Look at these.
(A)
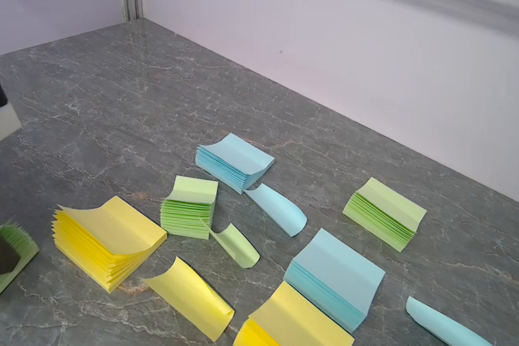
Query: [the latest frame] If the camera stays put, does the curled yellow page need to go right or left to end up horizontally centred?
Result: Right
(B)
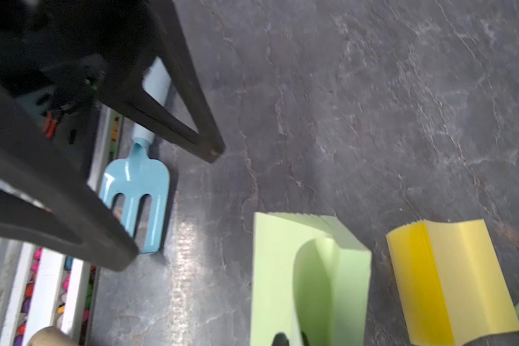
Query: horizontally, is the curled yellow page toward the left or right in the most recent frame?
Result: Right
